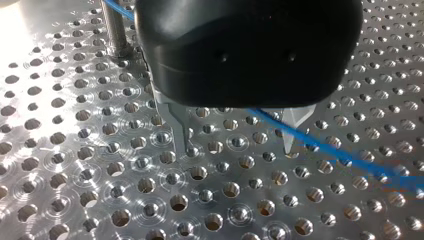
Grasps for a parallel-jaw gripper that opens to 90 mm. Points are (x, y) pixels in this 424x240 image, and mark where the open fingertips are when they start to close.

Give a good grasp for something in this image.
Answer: [[309, 129], [327, 180]]

